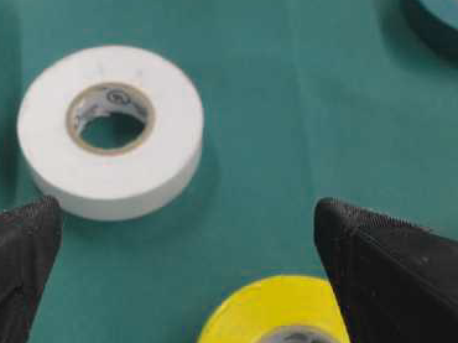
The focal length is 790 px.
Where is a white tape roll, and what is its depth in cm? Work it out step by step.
Position in the image: (120, 183)
Opposite edges: (17, 133), (202, 133)
Span in the image = 202 - 17 = 185 px
Actual span ≈ 7.4 cm
Distance = focal length · actual span / span in the image = 790 · 7.4 / 185 = 31.6 cm
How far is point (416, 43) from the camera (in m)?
0.364
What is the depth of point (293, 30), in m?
0.368
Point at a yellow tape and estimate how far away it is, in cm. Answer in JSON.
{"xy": [282, 311], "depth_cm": 28.0}
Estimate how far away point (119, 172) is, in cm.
30.8
